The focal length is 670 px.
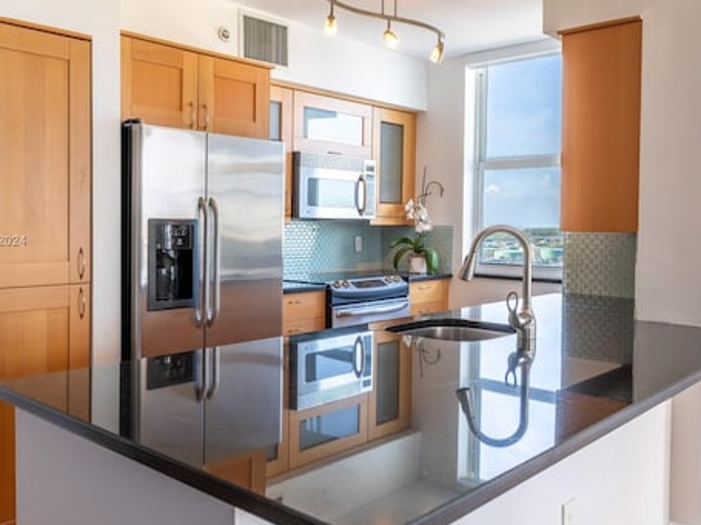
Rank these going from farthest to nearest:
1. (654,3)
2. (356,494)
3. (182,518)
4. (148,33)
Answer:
(148,33)
(654,3)
(182,518)
(356,494)

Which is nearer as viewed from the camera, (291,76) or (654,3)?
(654,3)

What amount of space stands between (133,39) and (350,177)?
1893 mm

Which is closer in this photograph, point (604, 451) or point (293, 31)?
point (604, 451)

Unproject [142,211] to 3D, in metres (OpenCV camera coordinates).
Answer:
(-0.90, -0.22, 2.83)

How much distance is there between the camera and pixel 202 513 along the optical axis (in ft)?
3.67

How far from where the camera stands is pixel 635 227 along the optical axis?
280 cm

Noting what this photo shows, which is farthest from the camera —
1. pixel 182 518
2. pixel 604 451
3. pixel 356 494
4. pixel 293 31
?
pixel 293 31

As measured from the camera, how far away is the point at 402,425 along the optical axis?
1.27 meters

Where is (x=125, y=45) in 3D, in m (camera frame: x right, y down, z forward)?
(-1.03, -1.00, 2.99)

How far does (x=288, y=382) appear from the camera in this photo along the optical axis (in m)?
1.57

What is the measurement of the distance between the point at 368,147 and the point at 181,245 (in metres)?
2.18

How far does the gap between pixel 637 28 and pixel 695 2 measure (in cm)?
23

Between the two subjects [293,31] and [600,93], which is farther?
[293,31]

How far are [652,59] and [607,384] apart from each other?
1665 mm

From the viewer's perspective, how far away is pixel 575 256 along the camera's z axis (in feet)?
10.5

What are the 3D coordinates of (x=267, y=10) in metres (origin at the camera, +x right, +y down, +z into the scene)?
(-0.49, -1.49, 3.87)

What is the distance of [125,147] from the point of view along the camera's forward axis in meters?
2.86

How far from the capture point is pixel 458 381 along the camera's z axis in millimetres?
1614

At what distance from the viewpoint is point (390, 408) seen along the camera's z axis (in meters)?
1.38

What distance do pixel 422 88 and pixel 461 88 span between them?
0.33m

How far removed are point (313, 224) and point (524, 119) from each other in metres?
1.72

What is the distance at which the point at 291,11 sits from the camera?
3908 mm
